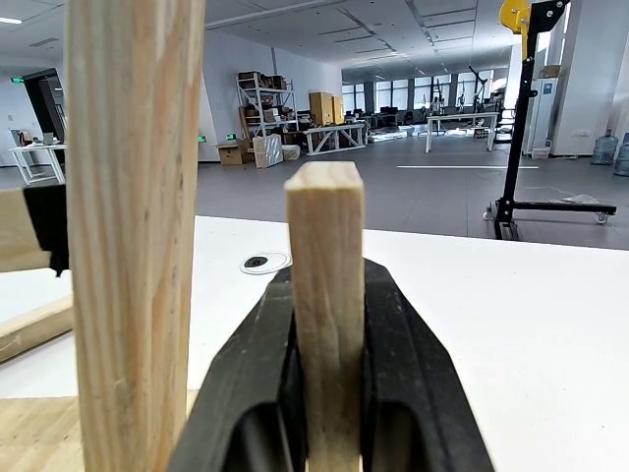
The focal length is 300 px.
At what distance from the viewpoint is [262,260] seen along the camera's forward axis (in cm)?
42.1

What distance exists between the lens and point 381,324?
0.201 feet

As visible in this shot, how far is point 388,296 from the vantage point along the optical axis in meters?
0.068

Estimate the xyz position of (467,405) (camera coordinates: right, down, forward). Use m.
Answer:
(0.025, 0.027, 0.052)

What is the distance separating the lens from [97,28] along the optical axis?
4.4 cm

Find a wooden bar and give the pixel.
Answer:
[324,215]

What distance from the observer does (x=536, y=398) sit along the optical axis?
203mm

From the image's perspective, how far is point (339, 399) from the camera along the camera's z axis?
6.1 centimetres

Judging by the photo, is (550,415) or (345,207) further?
(550,415)

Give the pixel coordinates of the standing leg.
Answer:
[129,196]

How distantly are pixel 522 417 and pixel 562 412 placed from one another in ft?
0.085

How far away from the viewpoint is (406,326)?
0.060 metres

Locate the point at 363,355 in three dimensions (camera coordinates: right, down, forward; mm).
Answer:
(8, 21, 59)

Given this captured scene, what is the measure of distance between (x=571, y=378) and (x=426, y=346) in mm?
233

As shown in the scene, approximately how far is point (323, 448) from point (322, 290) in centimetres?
3.6

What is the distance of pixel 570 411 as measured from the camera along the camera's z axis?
192 millimetres

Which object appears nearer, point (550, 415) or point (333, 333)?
point (333, 333)

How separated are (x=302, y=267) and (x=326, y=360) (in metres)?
0.019
